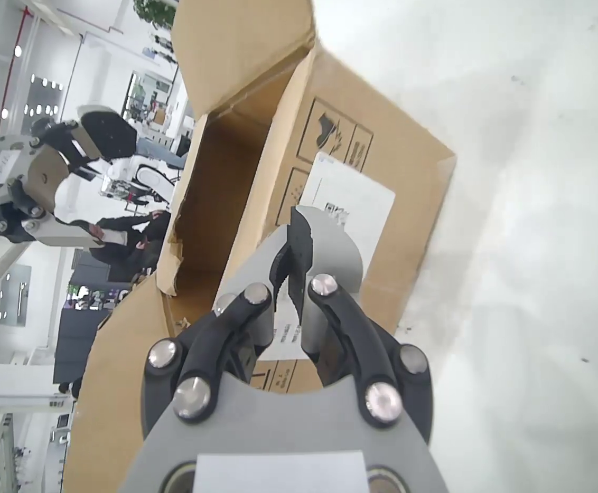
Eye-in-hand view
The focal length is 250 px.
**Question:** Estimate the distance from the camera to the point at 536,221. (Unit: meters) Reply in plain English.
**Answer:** Around 0.155 meters.

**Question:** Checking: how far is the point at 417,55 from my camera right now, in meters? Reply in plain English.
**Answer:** It's roughly 0.246 meters from the lens.

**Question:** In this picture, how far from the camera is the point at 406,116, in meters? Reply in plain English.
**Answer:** About 0.162 meters from the camera.

